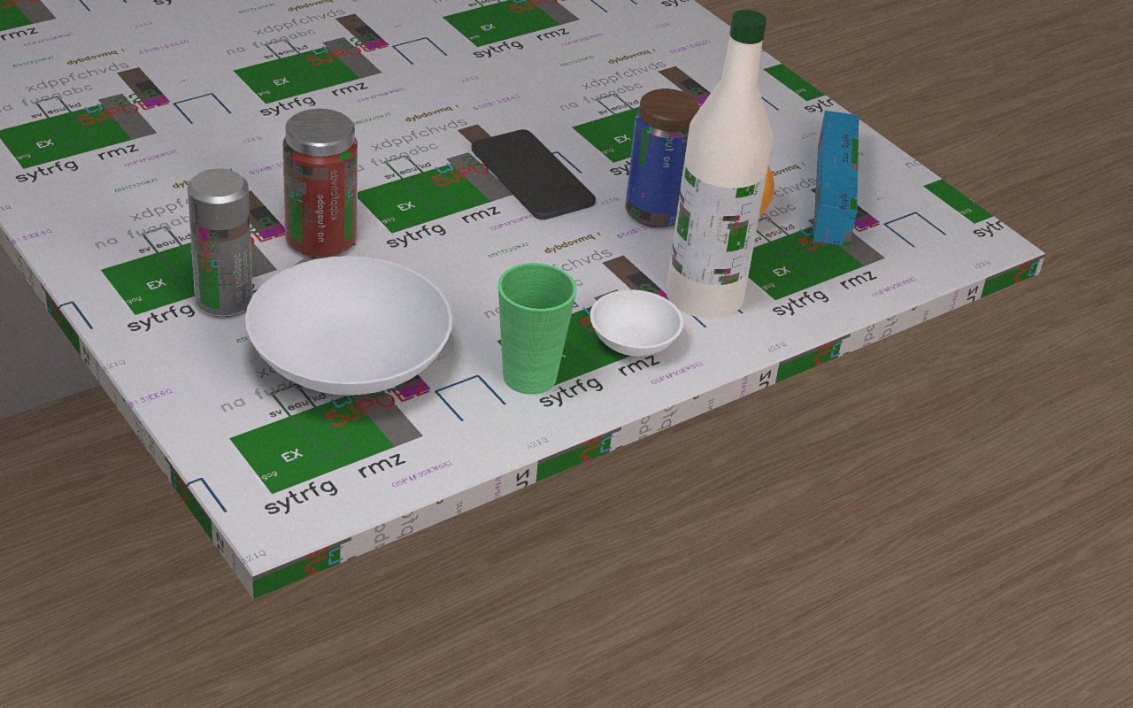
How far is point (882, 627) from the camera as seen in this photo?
2.339 m

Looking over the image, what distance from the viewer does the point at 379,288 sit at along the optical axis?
5.426 ft

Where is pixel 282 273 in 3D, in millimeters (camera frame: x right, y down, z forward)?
(-259, -74, 1625)

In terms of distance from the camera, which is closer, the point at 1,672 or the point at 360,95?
the point at 360,95

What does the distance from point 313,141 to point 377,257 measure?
0.145 m

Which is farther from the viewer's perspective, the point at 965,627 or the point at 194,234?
the point at 965,627

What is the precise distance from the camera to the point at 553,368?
1.582m

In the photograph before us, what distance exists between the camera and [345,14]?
82.40 inches

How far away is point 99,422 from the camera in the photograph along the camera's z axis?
8.281 feet

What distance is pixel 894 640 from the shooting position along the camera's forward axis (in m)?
2.323

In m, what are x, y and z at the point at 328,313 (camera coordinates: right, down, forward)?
(-0.219, -0.037, 1.645)

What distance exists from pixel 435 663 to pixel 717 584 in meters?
0.400

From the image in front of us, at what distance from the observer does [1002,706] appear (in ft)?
7.385

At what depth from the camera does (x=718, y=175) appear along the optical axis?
159.7cm

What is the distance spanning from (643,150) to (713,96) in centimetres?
18.1

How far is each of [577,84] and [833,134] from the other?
1.006ft

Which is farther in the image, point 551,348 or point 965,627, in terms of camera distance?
point 965,627
